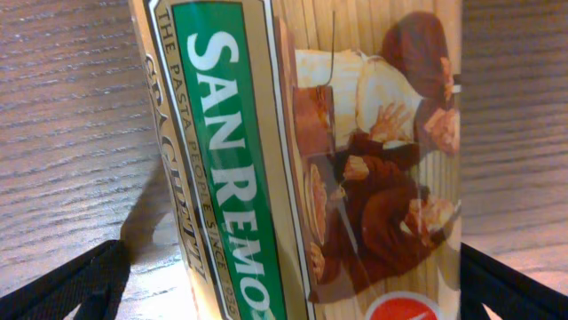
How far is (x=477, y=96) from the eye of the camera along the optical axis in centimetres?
9.5

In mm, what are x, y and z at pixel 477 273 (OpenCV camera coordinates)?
(51, 30, 74)

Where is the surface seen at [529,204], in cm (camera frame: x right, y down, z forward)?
(9.1, 1.7, 10.4)

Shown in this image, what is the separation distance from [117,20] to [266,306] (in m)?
0.09

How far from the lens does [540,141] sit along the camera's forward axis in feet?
0.33

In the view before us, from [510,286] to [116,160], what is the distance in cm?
11.6

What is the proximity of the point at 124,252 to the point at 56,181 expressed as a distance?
0.110 ft

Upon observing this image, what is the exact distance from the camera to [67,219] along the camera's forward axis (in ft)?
0.33

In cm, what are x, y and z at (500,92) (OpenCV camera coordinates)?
(7.3, -2.2, 9.5)

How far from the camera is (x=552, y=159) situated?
0.10 m

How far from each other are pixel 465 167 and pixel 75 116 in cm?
13.3

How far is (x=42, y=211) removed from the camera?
0.10 m

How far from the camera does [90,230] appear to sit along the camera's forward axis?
0.10 m

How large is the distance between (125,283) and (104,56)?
77mm

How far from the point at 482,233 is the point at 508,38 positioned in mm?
68

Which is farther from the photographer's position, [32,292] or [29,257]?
[29,257]

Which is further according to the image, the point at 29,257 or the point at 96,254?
the point at 29,257

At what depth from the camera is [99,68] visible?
0.298 feet

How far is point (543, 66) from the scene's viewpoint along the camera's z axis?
0.307ft

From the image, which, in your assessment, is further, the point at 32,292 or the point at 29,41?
the point at 29,41

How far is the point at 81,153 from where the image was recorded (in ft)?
0.32
